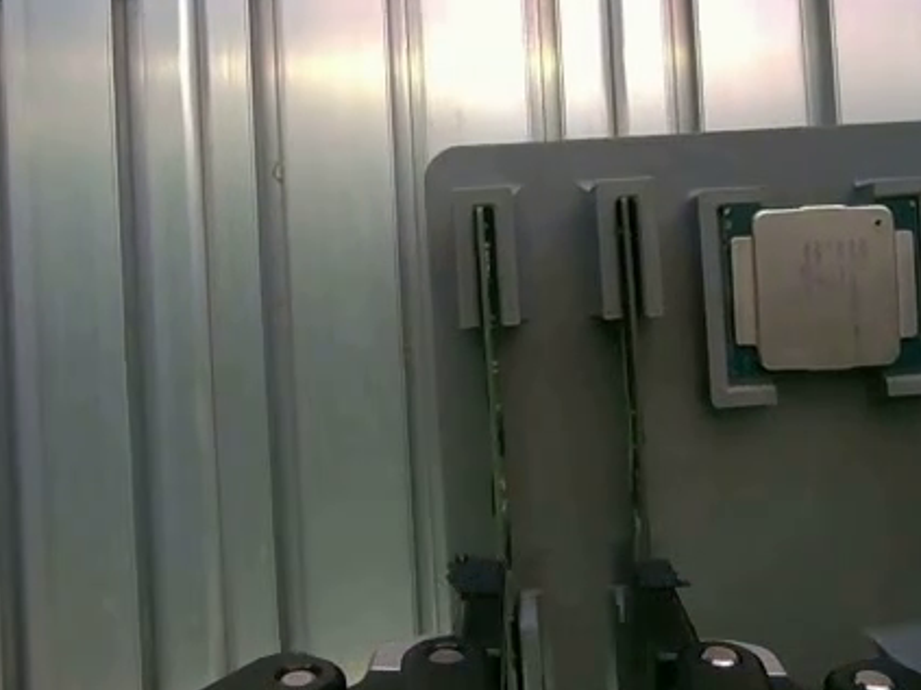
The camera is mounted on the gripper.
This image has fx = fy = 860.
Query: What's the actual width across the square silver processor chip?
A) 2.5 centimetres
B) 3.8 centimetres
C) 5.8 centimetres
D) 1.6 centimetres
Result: B) 3.8 centimetres
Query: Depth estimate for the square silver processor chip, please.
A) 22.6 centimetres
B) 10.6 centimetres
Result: A) 22.6 centimetres
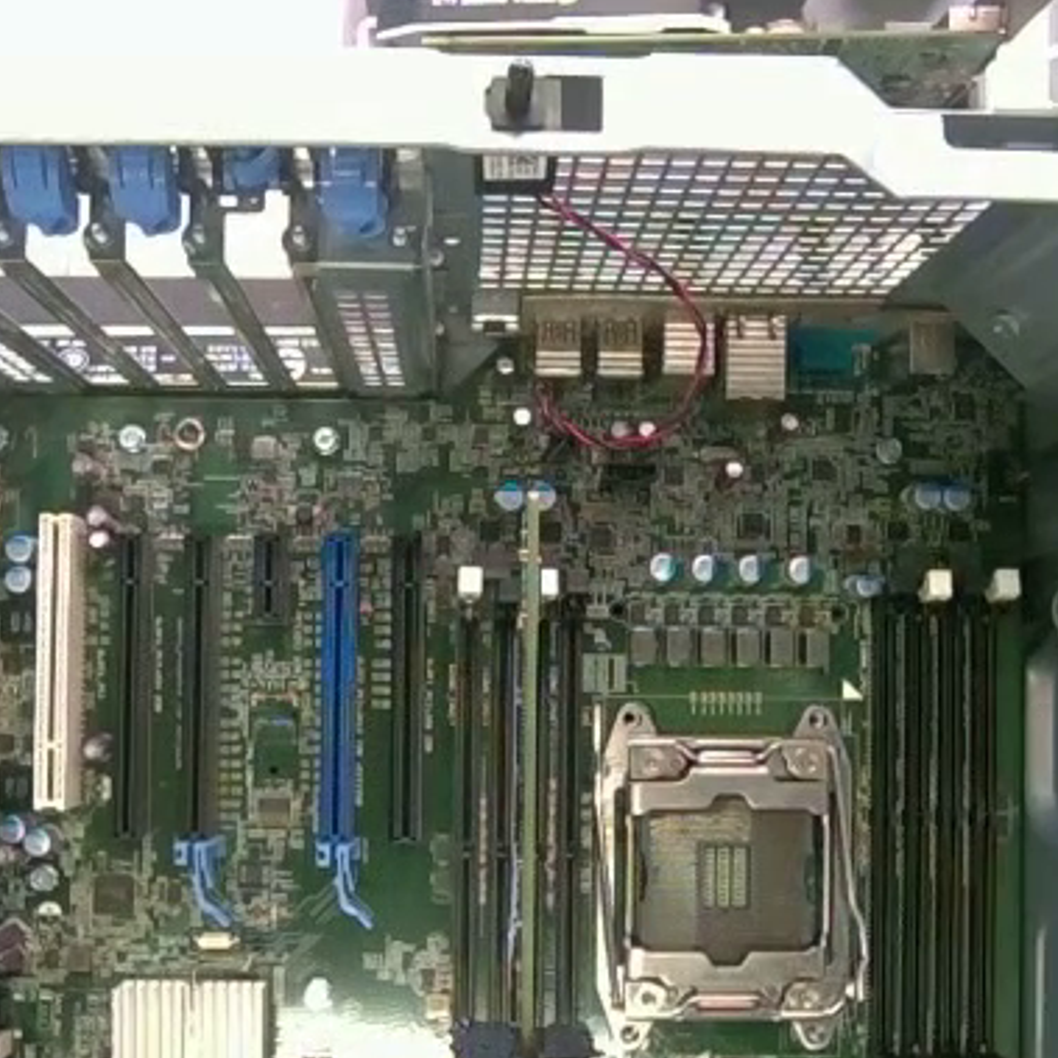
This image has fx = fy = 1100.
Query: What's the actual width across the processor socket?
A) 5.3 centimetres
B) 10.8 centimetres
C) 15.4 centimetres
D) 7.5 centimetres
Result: D) 7.5 centimetres
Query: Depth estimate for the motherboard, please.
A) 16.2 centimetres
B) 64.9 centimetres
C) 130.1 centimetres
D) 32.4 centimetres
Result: D) 32.4 centimetres
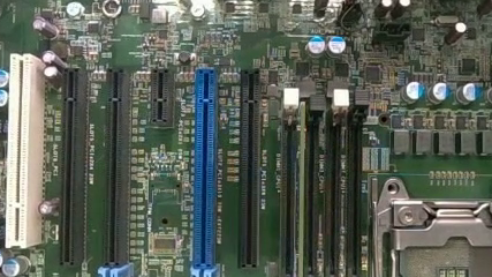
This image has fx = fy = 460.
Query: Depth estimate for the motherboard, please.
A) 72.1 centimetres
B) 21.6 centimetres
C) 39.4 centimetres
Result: B) 21.6 centimetres
